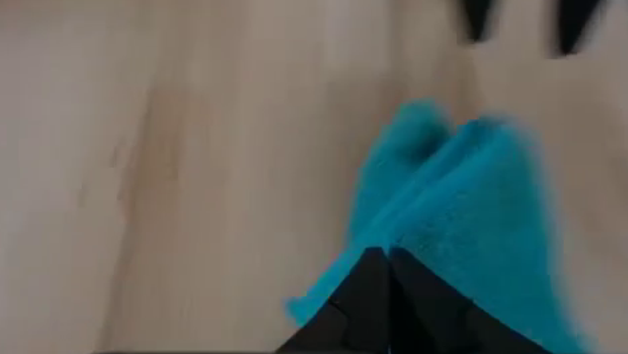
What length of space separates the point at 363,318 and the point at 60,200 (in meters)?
0.167

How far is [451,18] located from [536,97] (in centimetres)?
7.1

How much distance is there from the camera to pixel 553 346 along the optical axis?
17.1cm

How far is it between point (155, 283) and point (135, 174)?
50mm

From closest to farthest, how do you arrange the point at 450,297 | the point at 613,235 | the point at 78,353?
the point at 450,297 → the point at 78,353 → the point at 613,235

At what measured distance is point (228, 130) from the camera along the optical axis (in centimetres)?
21.1

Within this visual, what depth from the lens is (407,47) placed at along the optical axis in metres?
0.247

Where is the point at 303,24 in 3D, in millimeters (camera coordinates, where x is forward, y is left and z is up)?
(247, 5, 84)

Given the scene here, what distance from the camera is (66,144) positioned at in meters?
0.202

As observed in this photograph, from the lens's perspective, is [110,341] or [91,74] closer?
[110,341]

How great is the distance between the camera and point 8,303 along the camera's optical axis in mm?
170

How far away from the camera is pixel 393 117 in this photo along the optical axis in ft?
0.729

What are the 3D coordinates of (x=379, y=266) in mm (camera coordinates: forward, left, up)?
(92, -14, -19)

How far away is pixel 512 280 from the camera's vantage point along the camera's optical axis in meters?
0.176

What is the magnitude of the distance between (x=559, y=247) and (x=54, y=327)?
0.216 metres

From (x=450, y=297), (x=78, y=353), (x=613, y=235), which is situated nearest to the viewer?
(x=450, y=297)

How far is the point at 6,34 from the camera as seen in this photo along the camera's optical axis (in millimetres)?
228

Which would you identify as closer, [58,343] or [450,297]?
[450,297]

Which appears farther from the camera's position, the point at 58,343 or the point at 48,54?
the point at 48,54

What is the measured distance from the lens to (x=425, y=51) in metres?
0.246

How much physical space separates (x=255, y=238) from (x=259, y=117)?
62 millimetres

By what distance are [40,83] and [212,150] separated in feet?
0.285

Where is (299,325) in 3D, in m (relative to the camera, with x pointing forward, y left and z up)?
(0.172, 0.006, -0.059)
